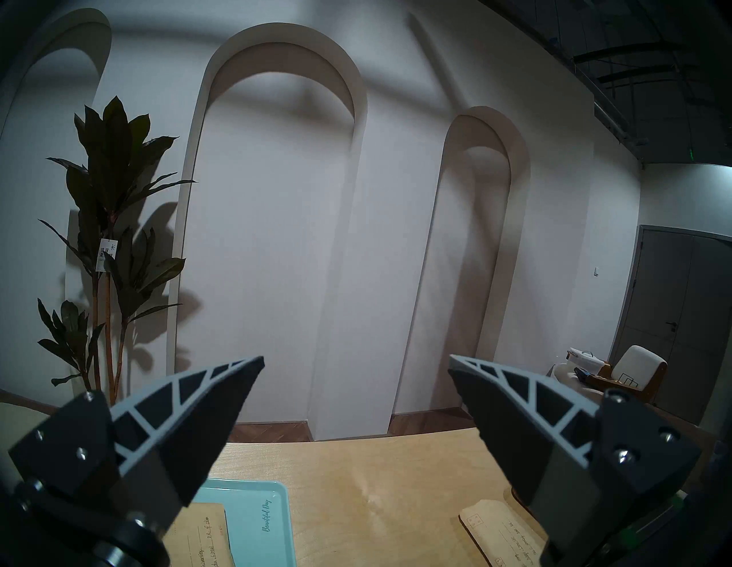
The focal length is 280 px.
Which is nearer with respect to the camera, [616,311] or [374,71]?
[374,71]

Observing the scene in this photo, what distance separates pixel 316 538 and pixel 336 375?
1.23 m

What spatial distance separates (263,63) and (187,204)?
0.84 meters

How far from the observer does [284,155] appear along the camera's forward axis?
56.52 inches

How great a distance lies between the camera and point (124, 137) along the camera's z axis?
763 millimetres

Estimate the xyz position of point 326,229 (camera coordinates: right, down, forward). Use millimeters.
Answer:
(-197, -299, 1589)

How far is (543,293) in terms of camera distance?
2.12 m

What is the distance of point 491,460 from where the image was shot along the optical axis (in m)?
0.56

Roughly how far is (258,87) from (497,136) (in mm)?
1668

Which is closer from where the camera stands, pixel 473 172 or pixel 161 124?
pixel 161 124

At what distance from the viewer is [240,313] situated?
149.6 cm

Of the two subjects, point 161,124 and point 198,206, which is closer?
point 161,124

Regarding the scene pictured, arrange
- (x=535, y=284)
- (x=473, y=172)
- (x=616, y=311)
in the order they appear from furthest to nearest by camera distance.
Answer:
(x=616, y=311)
(x=535, y=284)
(x=473, y=172)

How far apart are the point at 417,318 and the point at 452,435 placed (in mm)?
1311

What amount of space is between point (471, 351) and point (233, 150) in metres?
2.14

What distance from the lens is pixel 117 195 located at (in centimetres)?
87.9

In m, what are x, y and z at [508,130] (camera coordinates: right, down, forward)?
(1.041, -1.071, 1.807)

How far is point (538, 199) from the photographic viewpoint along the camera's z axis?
1.93 metres

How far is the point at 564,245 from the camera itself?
84.22 inches

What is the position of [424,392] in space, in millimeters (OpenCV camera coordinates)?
(480, 842, 2072)

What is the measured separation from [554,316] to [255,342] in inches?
93.18

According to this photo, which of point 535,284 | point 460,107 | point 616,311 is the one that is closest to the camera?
point 460,107

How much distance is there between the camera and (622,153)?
2.71 m
